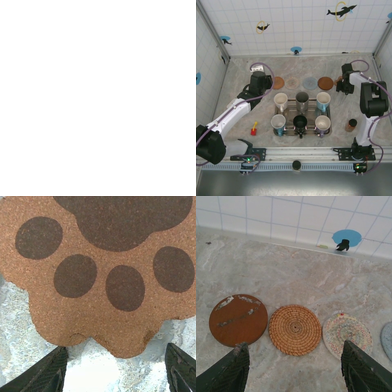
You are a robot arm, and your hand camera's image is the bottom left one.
The approach depth from the fingertips to the cork paw-print coaster at pixel 103,273 is about 0.9 centimetres.
Measured sideways from the fingers, the position of the cork paw-print coaster at pixel 103,273 is 0.7 centimetres to the left.
Going by the hand-eye camera, the hand must shift toward the cork paw-print coaster at pixel 103,273 up.
